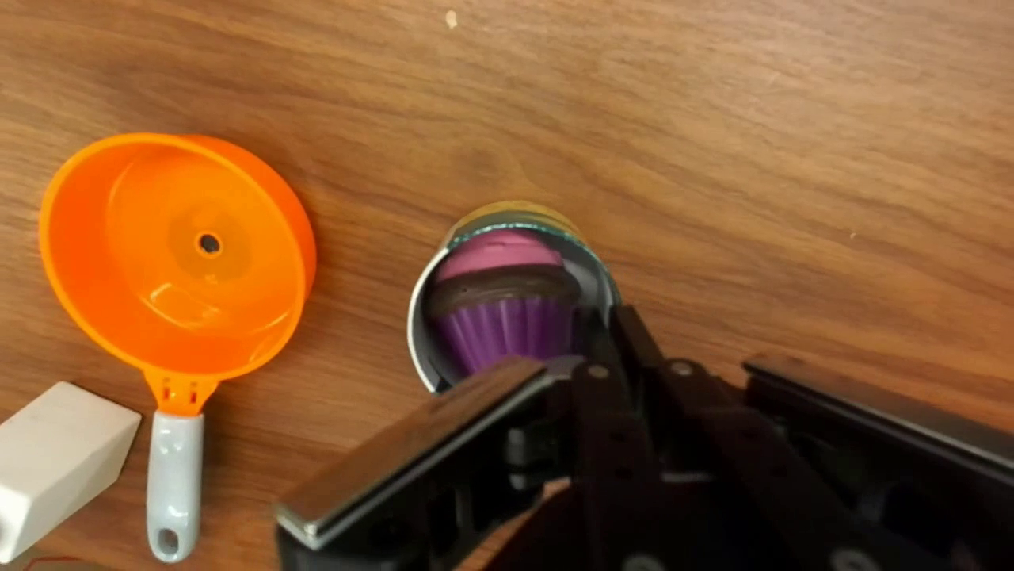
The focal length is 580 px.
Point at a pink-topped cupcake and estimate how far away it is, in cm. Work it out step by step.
Pixel: (505, 292)
Edges: (427, 313), (577, 284)
Size in the image = sqrt((577 - 427)^2 + (313 - 284)^2) = 153 px
Physical size ≈ 4.7 cm
Depth = focal length * physical size / size in the image = 580 * 4.7 / 153 = 17.8 cm
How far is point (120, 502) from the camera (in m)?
0.257
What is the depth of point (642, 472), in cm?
8.9
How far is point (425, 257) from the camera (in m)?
0.231
